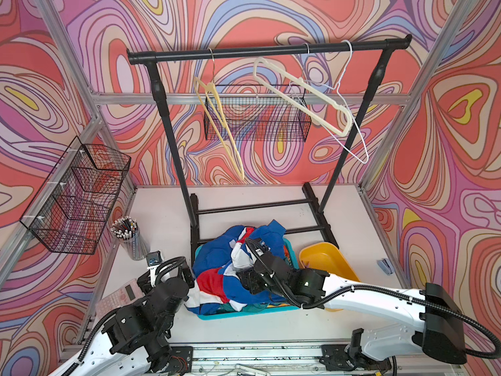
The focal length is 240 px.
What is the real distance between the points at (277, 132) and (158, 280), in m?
0.76
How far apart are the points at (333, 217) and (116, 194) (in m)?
0.89
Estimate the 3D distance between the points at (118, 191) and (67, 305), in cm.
40.9
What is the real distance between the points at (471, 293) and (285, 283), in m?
0.58
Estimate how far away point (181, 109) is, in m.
0.96
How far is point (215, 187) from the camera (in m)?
1.26
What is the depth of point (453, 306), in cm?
45.0
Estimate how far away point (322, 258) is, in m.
0.97
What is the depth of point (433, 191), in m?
0.82
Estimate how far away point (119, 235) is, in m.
0.83
